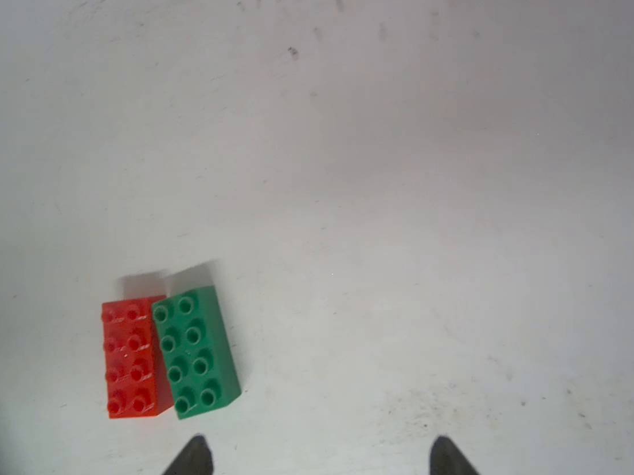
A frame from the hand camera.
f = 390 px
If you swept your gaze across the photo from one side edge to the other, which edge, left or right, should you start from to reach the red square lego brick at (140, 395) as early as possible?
Left.
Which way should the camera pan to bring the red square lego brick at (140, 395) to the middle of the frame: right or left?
Left.
